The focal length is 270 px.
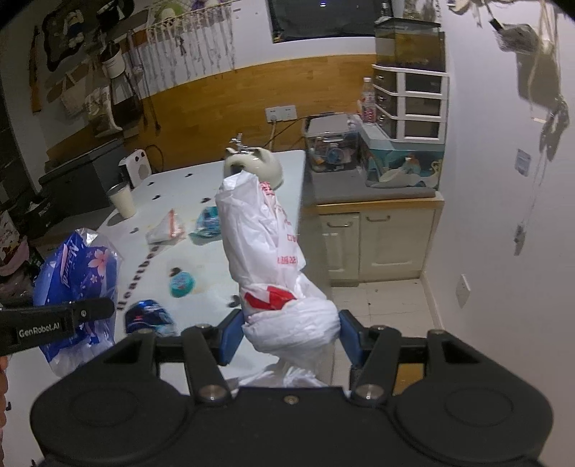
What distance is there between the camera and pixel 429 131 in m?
0.850

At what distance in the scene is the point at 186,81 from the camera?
123.9cm

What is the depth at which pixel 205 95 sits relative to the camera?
129.8 cm

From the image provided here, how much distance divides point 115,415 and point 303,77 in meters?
1.520

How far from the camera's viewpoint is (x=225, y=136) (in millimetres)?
1456

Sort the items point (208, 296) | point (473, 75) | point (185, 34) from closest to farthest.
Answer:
point (208, 296) < point (473, 75) < point (185, 34)

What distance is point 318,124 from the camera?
46.85 inches

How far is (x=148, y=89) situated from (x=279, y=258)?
174.0cm

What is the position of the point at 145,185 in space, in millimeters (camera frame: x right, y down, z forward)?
(-593, -255, 931)

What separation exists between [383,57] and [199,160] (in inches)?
48.01

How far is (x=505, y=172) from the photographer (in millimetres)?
522

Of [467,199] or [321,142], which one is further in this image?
[321,142]

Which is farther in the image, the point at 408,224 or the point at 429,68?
the point at 408,224

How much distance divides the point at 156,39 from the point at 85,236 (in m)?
1.638

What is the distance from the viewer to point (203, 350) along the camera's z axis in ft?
0.252

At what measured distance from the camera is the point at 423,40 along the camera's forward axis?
0.633m

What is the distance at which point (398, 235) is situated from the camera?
1135mm

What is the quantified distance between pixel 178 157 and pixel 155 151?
182 millimetres

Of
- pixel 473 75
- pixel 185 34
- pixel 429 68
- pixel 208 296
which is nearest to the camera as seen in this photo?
pixel 208 296

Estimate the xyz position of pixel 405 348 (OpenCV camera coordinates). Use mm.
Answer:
(40, 35, 84)

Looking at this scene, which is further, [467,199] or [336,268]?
[336,268]

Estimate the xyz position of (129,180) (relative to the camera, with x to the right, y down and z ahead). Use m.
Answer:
(-1.003, -0.425, 1.382)

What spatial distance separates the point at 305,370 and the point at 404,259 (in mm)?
1241
